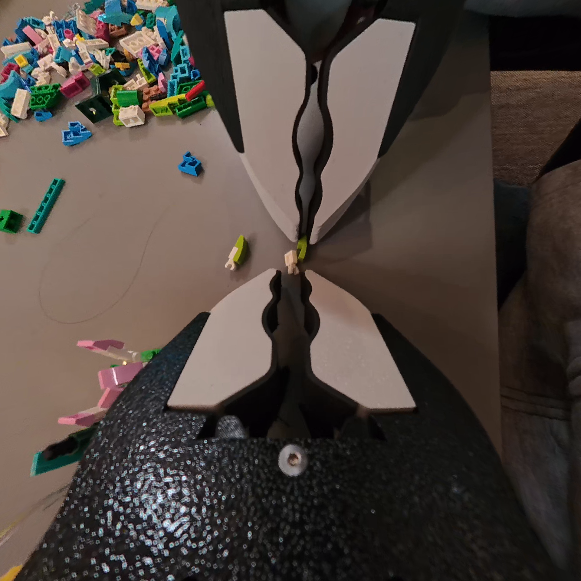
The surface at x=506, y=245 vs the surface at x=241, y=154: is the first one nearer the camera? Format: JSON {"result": false}
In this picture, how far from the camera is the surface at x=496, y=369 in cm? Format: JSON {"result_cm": 12.0}
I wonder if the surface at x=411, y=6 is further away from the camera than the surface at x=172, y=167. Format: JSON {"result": false}
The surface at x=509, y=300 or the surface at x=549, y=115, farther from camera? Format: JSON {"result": "surface at x=549, y=115"}
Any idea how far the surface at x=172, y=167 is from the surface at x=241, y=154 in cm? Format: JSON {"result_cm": 10.9}
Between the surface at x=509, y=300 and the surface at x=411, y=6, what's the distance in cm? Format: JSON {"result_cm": 21.4}
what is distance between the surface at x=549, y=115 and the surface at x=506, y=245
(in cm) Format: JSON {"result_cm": 116.3}
